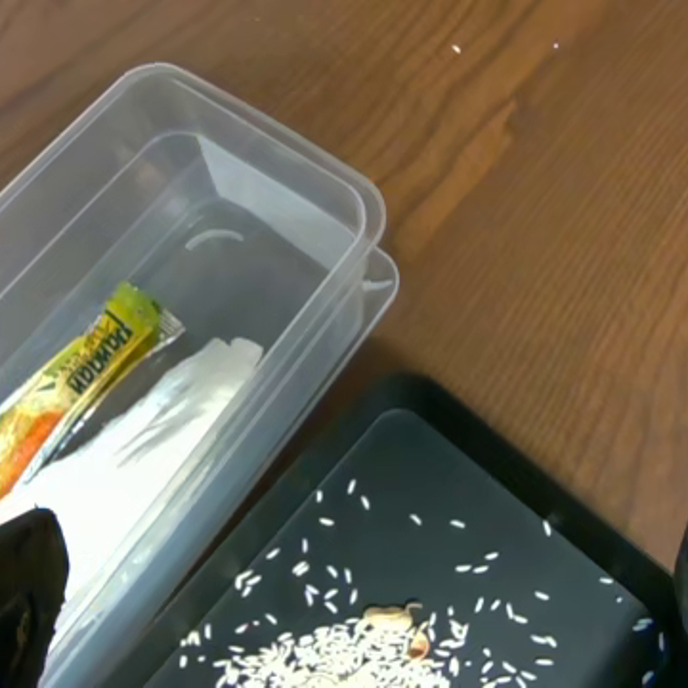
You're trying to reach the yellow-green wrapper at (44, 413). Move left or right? Left
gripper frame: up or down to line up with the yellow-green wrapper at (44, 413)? Down
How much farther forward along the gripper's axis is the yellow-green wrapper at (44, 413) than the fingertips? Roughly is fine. Around 18 centimeters
